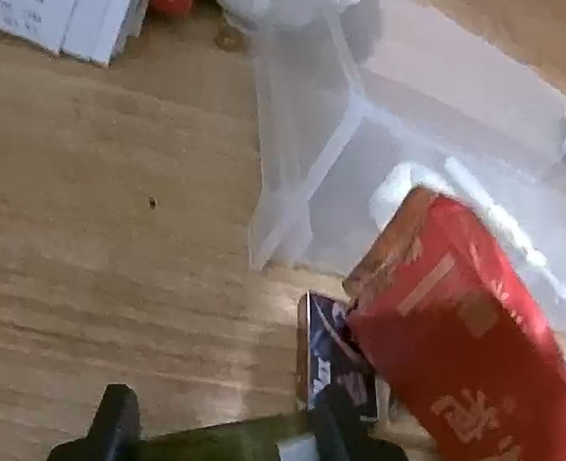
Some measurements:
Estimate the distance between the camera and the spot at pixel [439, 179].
16.4 centimetres
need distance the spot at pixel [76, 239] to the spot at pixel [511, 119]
30.1 centimetres
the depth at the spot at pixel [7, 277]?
14.3 centimetres
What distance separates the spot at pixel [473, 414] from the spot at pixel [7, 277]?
15.2 centimetres
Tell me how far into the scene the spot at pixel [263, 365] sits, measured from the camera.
16.5 centimetres
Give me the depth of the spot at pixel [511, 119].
33.6 centimetres
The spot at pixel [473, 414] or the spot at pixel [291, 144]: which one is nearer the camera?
The spot at pixel [473, 414]
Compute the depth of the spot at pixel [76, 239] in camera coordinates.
16.5 centimetres
